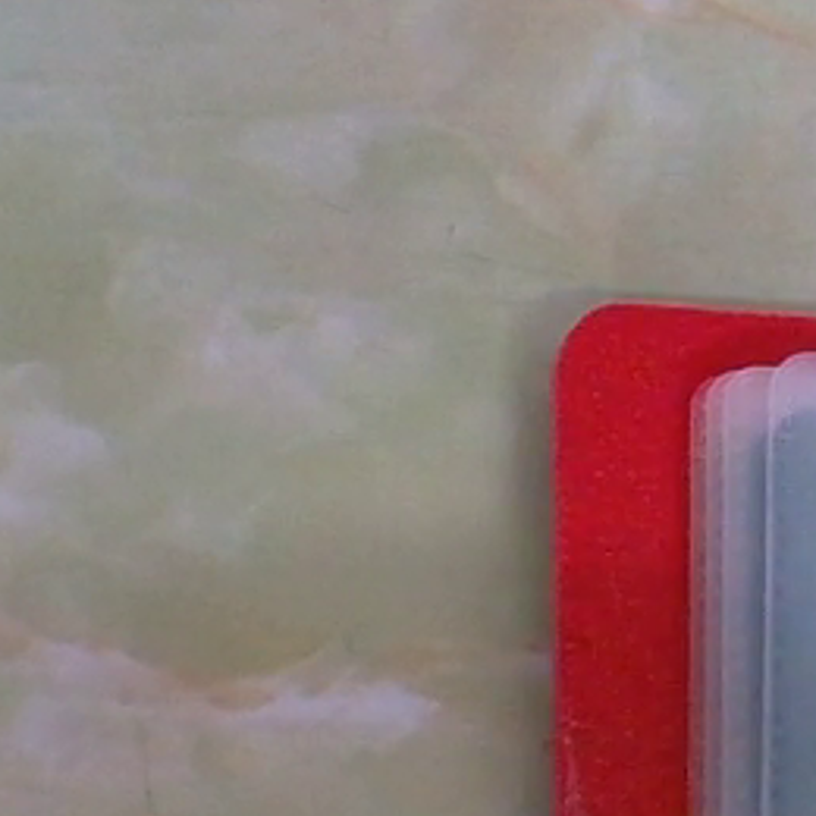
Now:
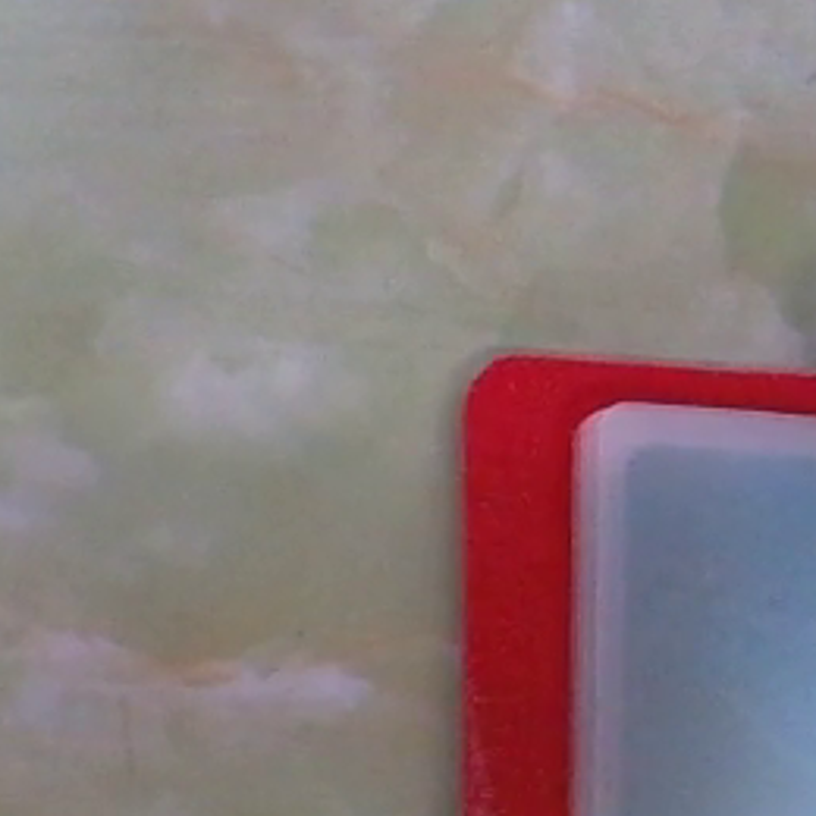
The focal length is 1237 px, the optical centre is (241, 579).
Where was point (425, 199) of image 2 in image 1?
[494, 127]
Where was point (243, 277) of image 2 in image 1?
[280, 219]
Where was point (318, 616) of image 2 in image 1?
[373, 623]
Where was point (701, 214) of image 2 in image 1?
out of view
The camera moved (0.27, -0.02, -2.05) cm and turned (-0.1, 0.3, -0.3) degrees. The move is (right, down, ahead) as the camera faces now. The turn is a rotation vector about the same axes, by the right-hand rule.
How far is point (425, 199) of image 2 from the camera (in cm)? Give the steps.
Match in image 1: (494, 127)
Lens distortion: small
Corrected for the turn = (494, 127) rotated by (0.1, -0.3, 0.3) degrees = (490, 126)
Shift in y = 126 - 199 = -73 px
Pixels from centre = 126 - 579 = -453 px
Depth = (focal length * move down - pixels from centre * move ahead) / shift = (1237 * (-0.02) - (-453) * (-2.05)) / (-73) = (-24.74 - 928.65) / (-73) = -953.39 / (-73) = 13.1 cm
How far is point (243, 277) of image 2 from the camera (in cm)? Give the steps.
Match in image 1: (280, 219)
Lens distortion: small
Corrected for the turn = (280, 219) rotated by (0.1, -0.3, 0.3) degrees = (275, 217)
Shift in y = 217 - 277 = -60 px
Pixels from centre = 217 - 579 = -362 px
Depth = (focal length * move down - pixels from centre * move ahead) / shift = (1237 * (-0.02) - (-362) * (-2.05)) / (-60) = (-24.74 - 742.1) / (-60) = -766.84 / (-60) = 12.8 cm
